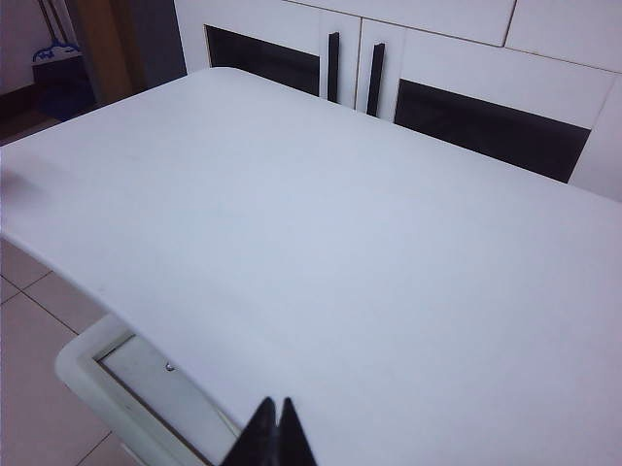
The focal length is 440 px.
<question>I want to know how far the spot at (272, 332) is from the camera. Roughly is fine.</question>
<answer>35 centimeters.</answer>
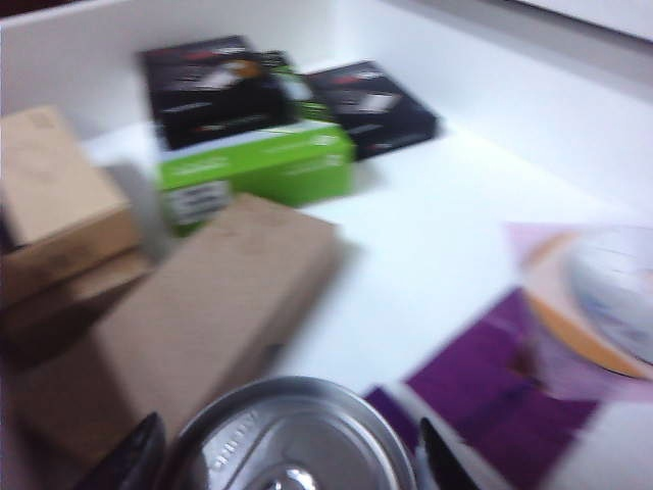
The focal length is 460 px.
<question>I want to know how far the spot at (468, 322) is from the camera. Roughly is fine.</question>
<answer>29 centimeters.</answer>
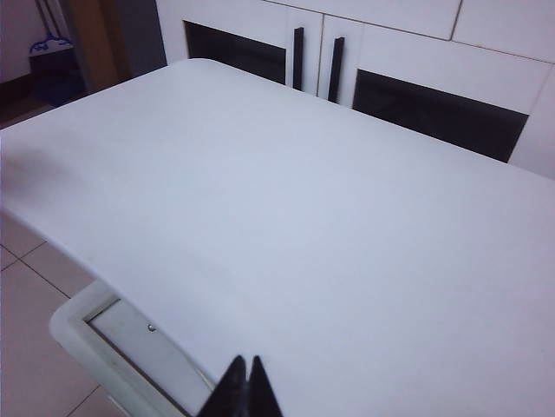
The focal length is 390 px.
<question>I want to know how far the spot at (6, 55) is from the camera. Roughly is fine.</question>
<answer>211 centimeters.</answer>
